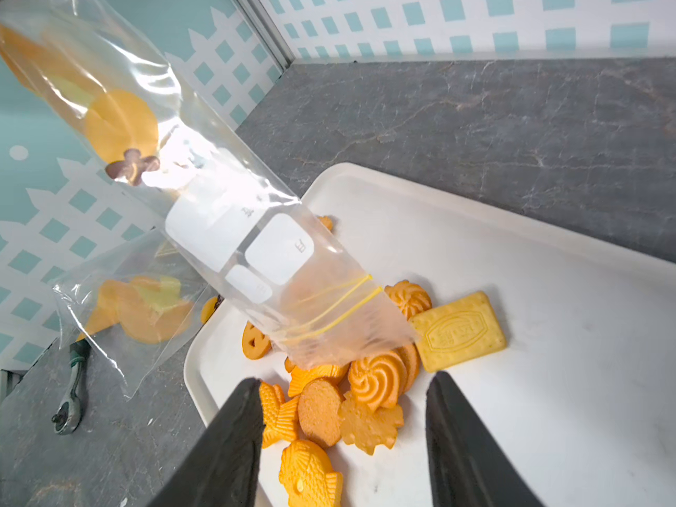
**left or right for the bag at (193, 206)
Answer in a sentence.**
Aligning the TCP with the bag at (193, 206) requires a shift to the left.

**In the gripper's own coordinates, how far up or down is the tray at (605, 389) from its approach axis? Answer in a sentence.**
In gripper coordinates, the vertical correction needed to align with the tray at (605, 389) is 0.086 m down.

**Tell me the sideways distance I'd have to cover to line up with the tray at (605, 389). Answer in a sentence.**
Taken left-right from the claw, the tray at (605, 389) is located 0.149 m to the right.

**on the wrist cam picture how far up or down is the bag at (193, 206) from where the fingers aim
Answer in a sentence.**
Measured in the wrist cam image, the bag at (193, 206)'s vertical distance from the end effector's aim line is 0.025 m up.

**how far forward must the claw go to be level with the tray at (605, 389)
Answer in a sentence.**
The along-axis distance from the fingertips to the tray at (605, 389) works out to 0.072 m.

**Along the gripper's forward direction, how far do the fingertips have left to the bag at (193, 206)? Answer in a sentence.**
Measured along the approach axis, the fingertips are short of the bag at (193, 206) by 0.063 m.

